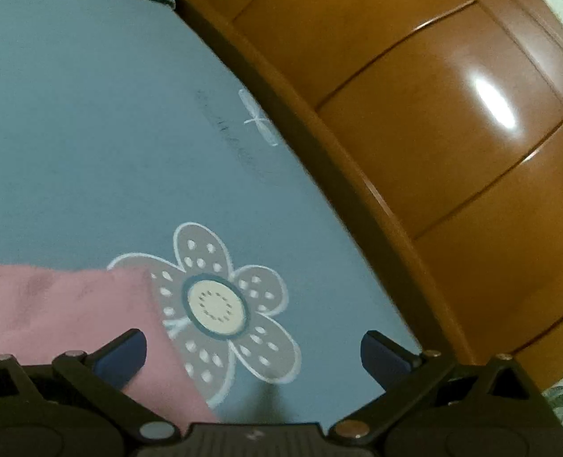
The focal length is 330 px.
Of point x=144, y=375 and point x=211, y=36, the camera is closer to point x=144, y=375.
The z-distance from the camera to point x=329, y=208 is 0.49m.
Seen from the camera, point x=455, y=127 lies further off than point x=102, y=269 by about 0.26m.
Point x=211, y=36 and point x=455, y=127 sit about 0.47m from each other.
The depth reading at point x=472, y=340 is 0.45m.
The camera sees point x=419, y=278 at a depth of 0.46m.
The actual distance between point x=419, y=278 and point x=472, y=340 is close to 0.15m.
